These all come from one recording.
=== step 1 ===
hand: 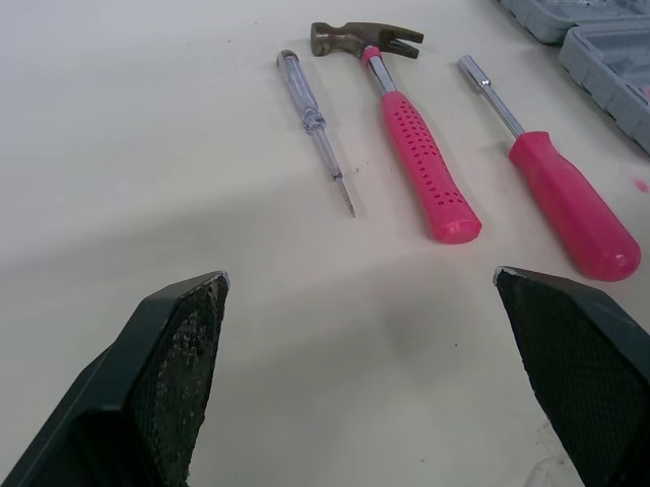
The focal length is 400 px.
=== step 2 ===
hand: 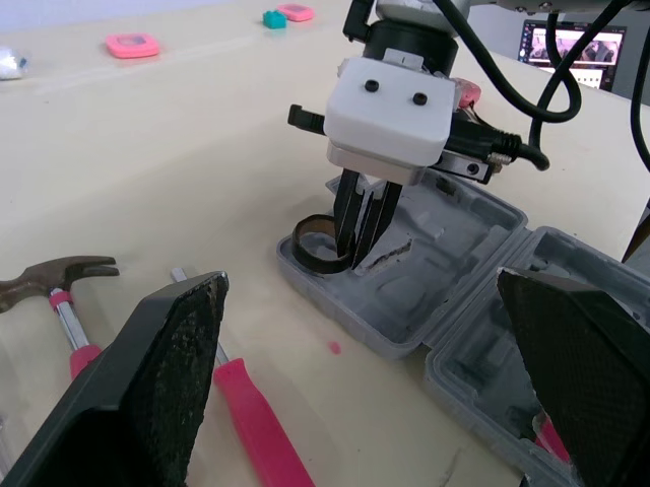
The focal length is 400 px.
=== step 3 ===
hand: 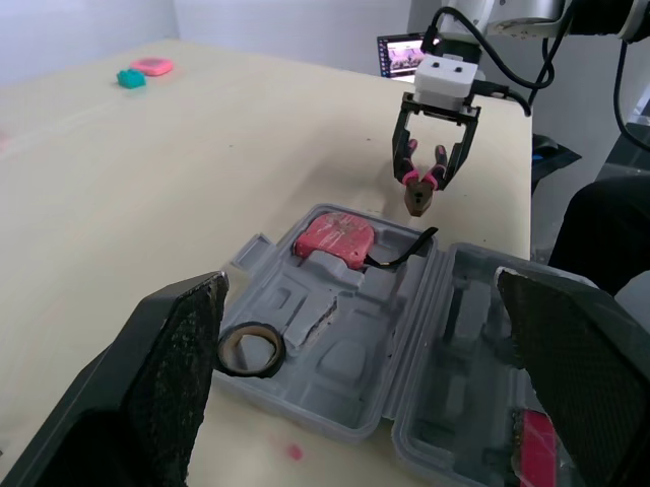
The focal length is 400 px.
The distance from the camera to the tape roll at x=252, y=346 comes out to 27 cm.
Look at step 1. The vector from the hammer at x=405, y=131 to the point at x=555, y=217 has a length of 9 cm.
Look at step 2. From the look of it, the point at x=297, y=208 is 34 cm from the camera.
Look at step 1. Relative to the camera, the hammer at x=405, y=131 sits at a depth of 22 cm.
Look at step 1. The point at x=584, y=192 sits 19 cm from the camera.
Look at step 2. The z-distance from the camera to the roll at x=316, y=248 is 30 cm.
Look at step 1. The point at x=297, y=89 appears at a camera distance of 24 cm.
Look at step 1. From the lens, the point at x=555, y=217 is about 20 cm away.
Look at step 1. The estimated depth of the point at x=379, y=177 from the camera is 21 cm.
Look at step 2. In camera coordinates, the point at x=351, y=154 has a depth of 17 cm.
